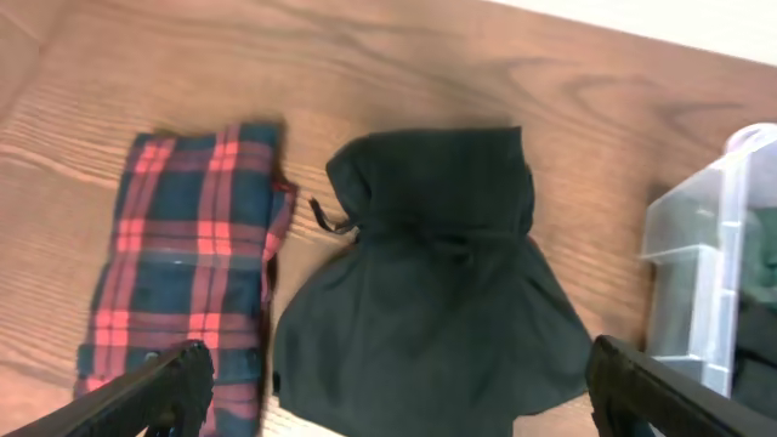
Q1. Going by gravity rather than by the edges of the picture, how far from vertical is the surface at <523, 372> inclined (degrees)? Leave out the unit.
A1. 81

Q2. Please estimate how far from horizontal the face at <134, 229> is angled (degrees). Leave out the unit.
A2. 13

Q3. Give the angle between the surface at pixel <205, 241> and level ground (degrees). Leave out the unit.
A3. 8

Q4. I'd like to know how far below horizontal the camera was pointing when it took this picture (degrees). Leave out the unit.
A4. 75

